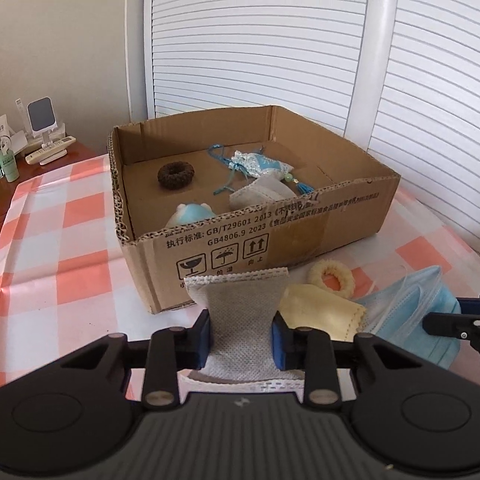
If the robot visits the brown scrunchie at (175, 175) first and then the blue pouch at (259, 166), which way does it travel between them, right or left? right
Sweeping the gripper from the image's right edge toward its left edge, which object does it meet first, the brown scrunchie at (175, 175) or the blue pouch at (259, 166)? the blue pouch
